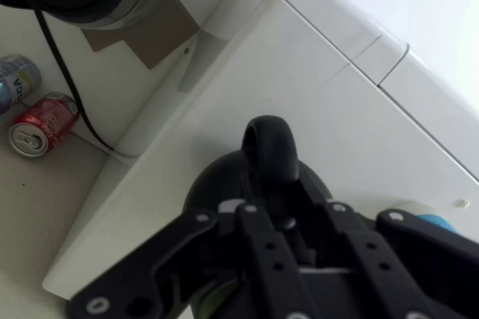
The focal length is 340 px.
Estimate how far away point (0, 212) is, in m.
0.415
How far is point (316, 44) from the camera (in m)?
0.232
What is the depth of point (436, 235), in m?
0.109
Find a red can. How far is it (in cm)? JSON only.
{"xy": [38, 130], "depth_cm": 47.4}
